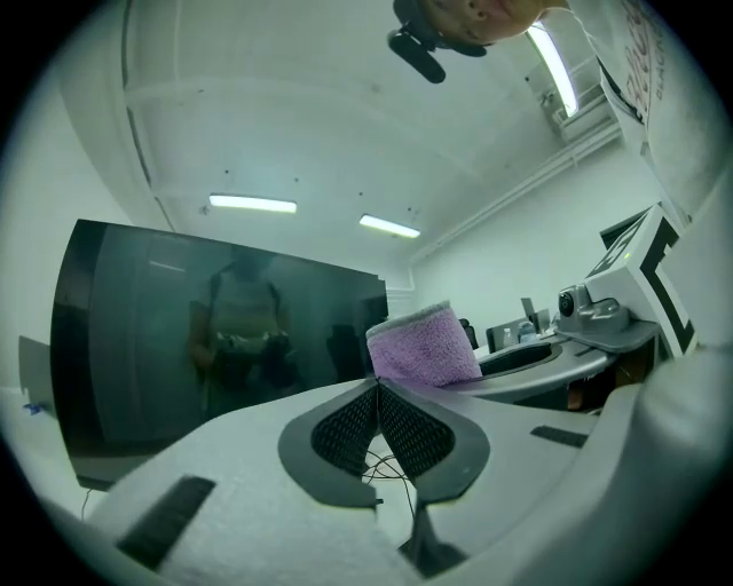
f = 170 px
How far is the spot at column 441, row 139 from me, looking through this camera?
185.7 cm, roughly.
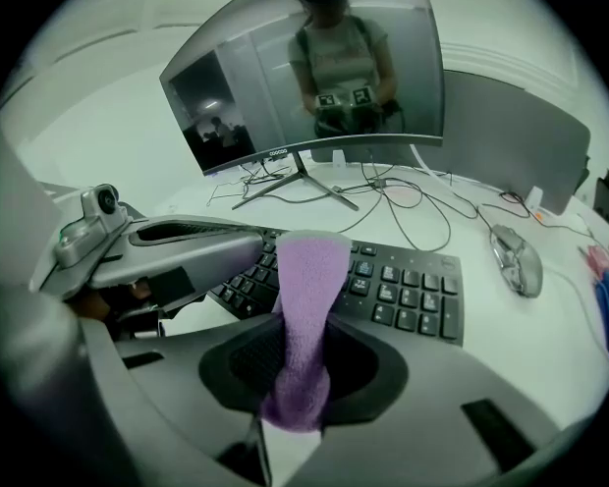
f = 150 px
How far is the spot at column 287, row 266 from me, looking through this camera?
10.0 cm, roughly.
